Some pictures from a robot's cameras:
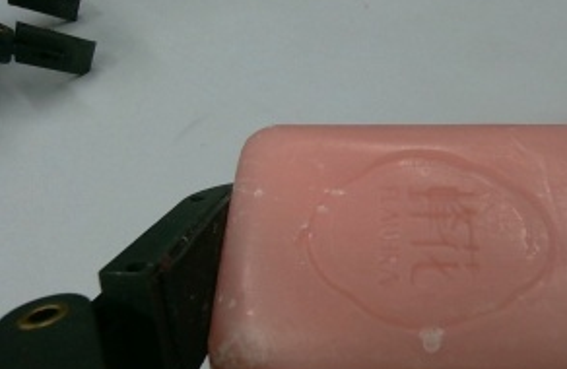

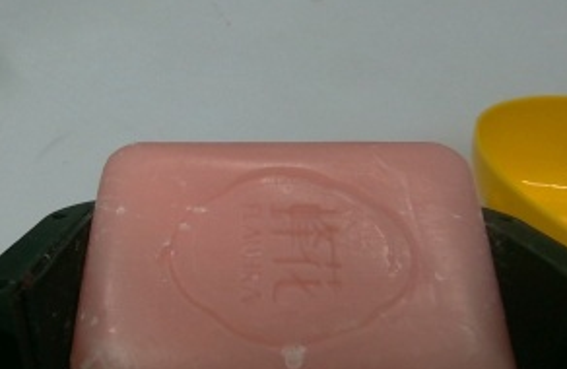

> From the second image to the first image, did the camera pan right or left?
Left
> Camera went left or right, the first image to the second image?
Right
